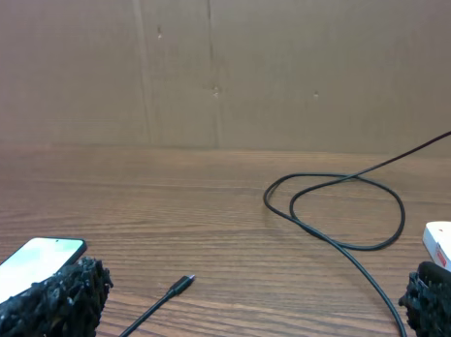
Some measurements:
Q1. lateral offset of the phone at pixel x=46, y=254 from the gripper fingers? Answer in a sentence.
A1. It comes to 10.1 inches to the left.

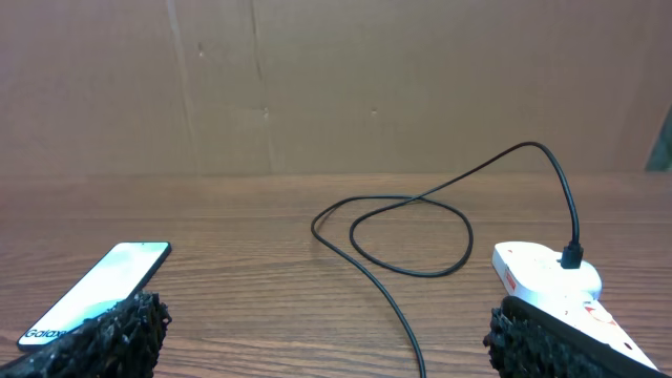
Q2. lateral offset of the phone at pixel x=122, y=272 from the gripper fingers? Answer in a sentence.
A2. It comes to 9.6 inches to the left.

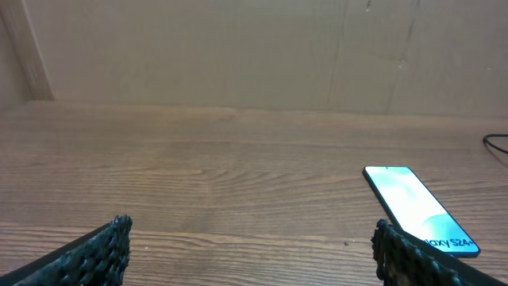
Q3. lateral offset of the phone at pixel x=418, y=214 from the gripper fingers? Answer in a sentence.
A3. It comes to 8.2 inches to the right.

